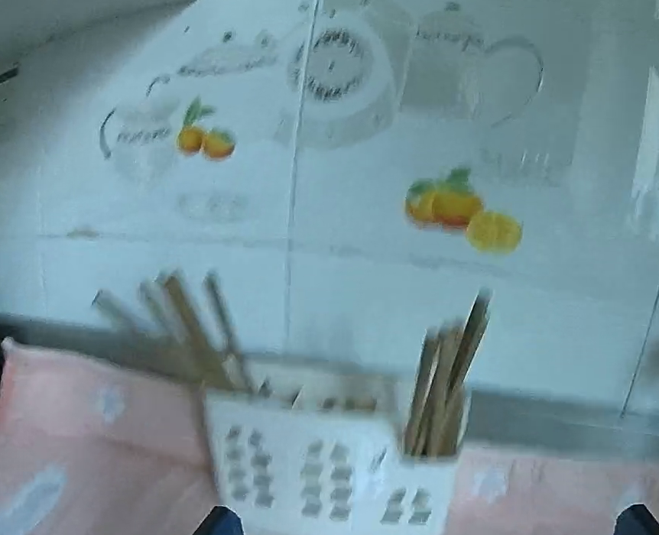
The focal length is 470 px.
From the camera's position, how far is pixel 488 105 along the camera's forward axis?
0.36 meters

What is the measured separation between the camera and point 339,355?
440mm

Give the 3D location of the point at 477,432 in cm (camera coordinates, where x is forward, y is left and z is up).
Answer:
(39.0, -13.2, -14.8)

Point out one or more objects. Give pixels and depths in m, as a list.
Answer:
- holder (335, 465): 0.313 m

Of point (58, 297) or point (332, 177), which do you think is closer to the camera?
point (332, 177)

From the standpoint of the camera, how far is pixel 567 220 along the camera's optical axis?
35.6cm

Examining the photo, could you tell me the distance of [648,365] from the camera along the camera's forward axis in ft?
1.16

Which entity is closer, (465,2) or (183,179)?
(465,2)

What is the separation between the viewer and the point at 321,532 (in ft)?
1.08

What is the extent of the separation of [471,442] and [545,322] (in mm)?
129

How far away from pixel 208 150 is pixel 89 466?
13.67 inches

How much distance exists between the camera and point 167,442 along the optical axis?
0.46 m

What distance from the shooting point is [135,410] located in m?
0.47

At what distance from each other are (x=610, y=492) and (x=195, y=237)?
47.4 centimetres

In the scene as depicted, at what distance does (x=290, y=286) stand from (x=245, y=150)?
0.14 metres

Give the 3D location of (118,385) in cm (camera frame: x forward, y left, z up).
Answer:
(48.2, 24.1, -11.7)

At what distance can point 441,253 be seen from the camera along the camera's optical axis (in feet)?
1.29

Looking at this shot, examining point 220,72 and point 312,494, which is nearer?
point 312,494
